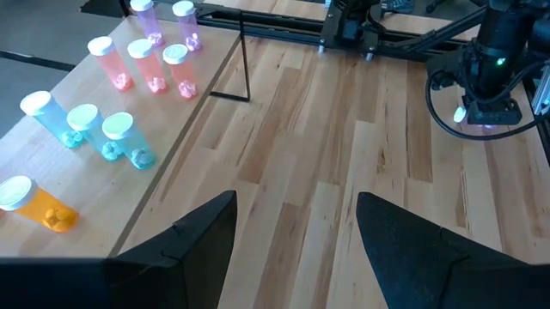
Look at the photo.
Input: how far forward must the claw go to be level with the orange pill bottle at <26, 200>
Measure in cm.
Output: 8.6 centimetres
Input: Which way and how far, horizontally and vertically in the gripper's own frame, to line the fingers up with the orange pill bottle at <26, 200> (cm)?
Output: Left 19.9 centimetres, down 4.6 centimetres
